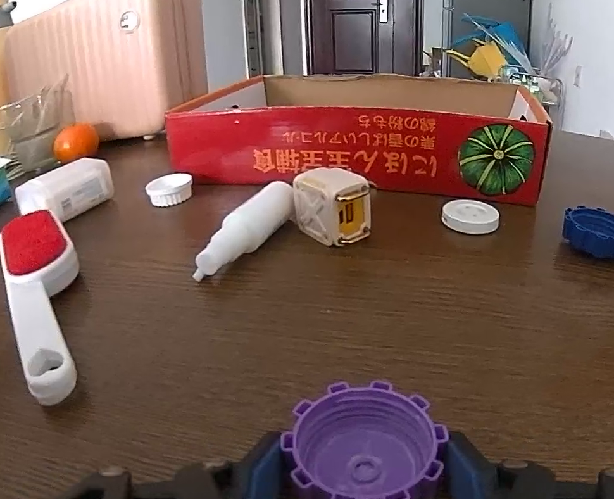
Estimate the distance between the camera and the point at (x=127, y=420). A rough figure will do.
0.18 m.
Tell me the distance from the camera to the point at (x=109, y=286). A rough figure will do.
0.29 m.
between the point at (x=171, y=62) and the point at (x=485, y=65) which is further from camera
The point at (x=485, y=65).
